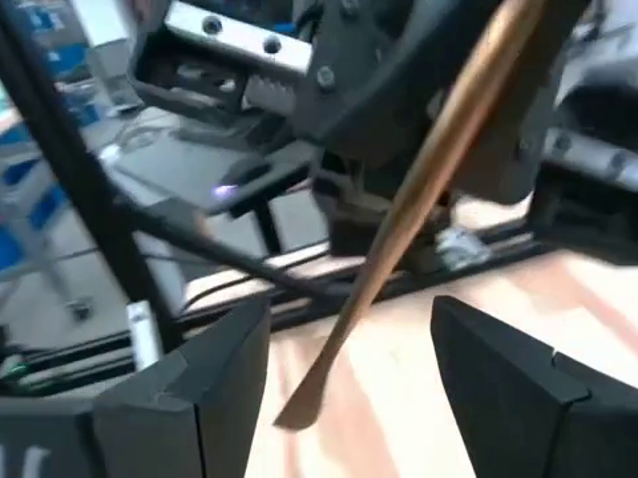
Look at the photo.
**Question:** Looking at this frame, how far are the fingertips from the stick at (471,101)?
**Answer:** Roughly 5.7 centimeters.

